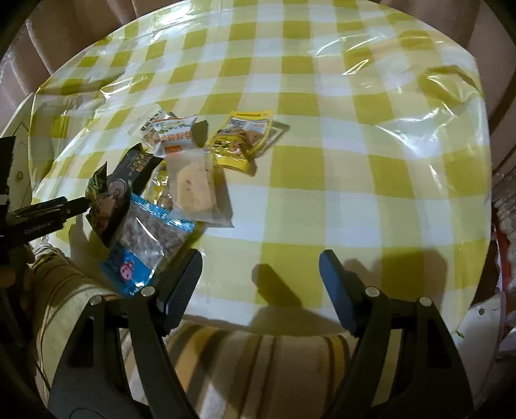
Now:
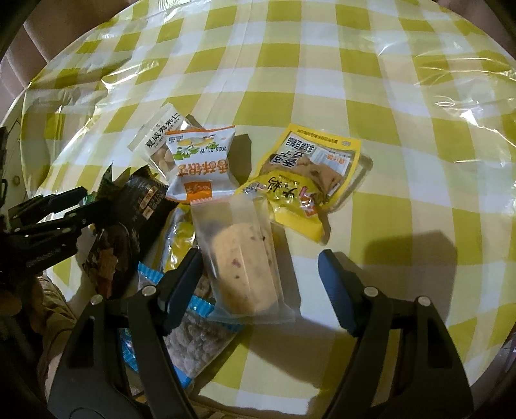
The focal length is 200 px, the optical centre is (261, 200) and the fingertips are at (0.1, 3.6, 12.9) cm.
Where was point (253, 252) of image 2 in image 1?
[199, 177]
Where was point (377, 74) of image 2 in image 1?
[310, 71]
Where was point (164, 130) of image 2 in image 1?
[153, 119]
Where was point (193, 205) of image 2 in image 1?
[169, 156]
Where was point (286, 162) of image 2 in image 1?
[226, 131]
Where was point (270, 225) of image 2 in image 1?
[213, 166]
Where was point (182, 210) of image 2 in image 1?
[161, 164]
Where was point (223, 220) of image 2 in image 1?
[184, 163]
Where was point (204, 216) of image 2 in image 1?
[173, 162]
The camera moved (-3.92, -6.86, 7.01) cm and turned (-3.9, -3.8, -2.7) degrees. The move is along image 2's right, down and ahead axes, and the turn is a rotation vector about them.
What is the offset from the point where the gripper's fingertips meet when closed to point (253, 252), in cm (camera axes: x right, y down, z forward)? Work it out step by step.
Match in image 1: (199, 177)
Lens distortion: small
With the camera's turn undone = (199, 177) rotated by (3.9, 3.8, 2.7) degrees = (214, 161)
Disparity in y = 161 - 252 = -91 px
Pixels from centre = 161 - 200 = -39 px
Depth = (focal length * move down - pixels from centre * move ahead) / disparity = (200 * (-6.86) - (-39) * 7.01) / (-91) = (-1372 - (-273.39)) / (-91) = -1098.61 / (-91) = 12.1 cm
Right of the camera = (x - centre x) * depth / focal length = (253 - 261) * 12.1 / 200 = -0.5 cm
Down from the camera = (y - centre y) * depth / focal length = (252 - 200) * 12.1 / 200 = 3.1 cm
From the fingertips = (right, down, depth) - fingertips = (-0.5, 3.1, 12.1) - (0.1, 3.6, 12.9) = (-0.6, -0.5, -0.8) cm
Would closing now pinch that exact spot? yes
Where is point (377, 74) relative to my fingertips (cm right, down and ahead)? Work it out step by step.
Match in image 1: (310, 71)
Lens distortion: too large to triangulate
Estimated depth ~ 18.5 cm
Right of the camera ~ 15.0 cm
Down from the camera ~ -16.3 cm
From the fingertips = (right, down, depth) - fingertips = (15.0, -16.3, 18.5) - (0.1, 3.6, 12.9) = (14.9, -19.9, 5.6) cm
Would closing now pinch that exact spot? no
